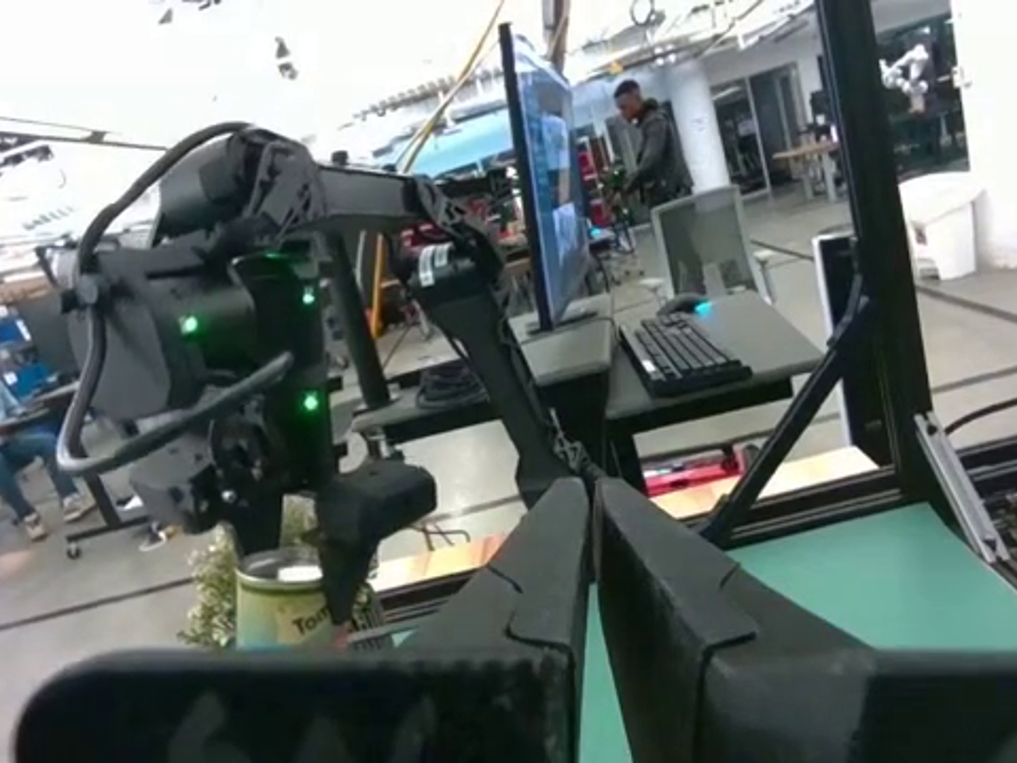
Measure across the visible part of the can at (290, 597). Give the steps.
True size ~ 5.4 cm
Edge pixels: (238, 597), (325, 597)
Apparent size = 325 - 238 = 87 px
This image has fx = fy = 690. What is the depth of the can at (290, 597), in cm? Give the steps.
Distance = focal length * true size / apparent size = 690 * 5.4 / 87 = 42.8 cm
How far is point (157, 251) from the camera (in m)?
0.322
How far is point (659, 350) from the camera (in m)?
1.256
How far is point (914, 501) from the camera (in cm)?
72.6
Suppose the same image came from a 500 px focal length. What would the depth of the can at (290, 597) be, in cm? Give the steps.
Distance = focal length * true size / apparent size = 500 * 5.4 / 87 = 31.0 cm
